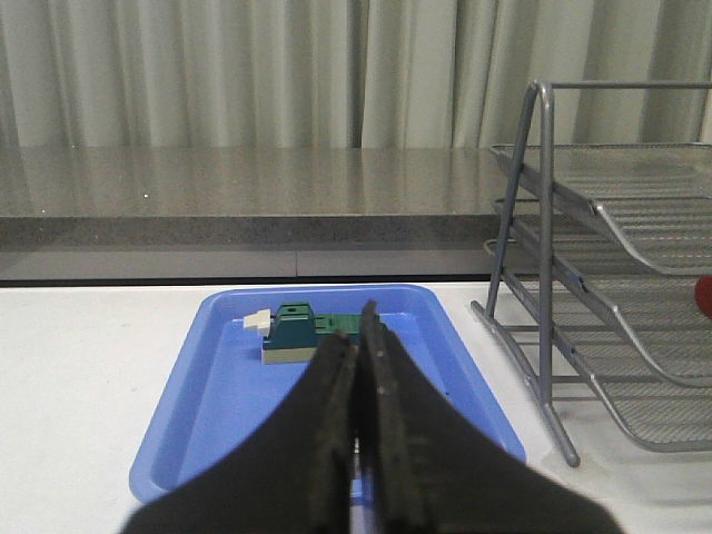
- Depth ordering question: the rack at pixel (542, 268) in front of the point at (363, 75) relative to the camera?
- yes
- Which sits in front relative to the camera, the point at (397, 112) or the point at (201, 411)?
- the point at (201, 411)
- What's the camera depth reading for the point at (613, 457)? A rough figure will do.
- 0.42 metres
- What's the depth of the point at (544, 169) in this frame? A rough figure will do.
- 0.43 metres
